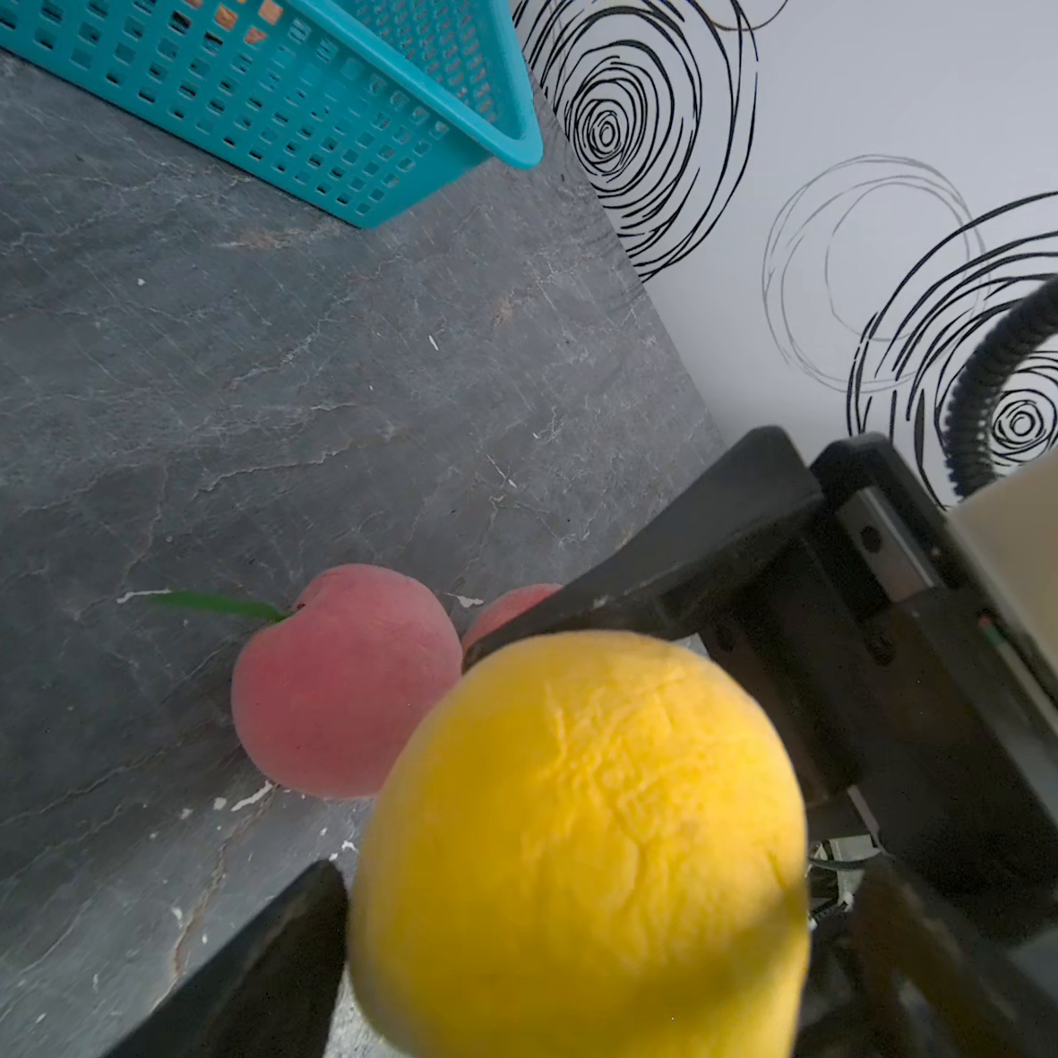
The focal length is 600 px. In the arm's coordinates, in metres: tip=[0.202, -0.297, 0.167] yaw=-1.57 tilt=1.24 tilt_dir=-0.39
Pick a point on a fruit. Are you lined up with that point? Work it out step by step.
Fruit: at (584, 856)
Where the gripper would land if lowered vertically: (213, 931)
Gap right in the picture ≈ -0.019 m, ignoring height (the point only appears right of the landing spot because of the viewpoint)
Gap up in the picture ≈ 0.000 m
Picture right, in the arm's axes = (cos(yaw), sin(yaw)) = (cos(-1.57), sin(-1.57)) = (0.001, -1.000)
Picture up, in the arm's axes = (-sin(yaw), cos(yaw)) = (1.000, 0.001)
Move = gap right × picture right + gap up × picture up = -0.019 × (0.001, -1.000) + 0.000 × (1.000, 0.001) = (0.000, 0.019) m
Goal = tip + move = (0.202, -0.297) + (0.000, 0.019) = (0.202, -0.278) m
Length of the move = √(0.000² + 0.019²) = 0.019 m
Lined up (within 0.02 m)? 0.019 < 0.02, so yes
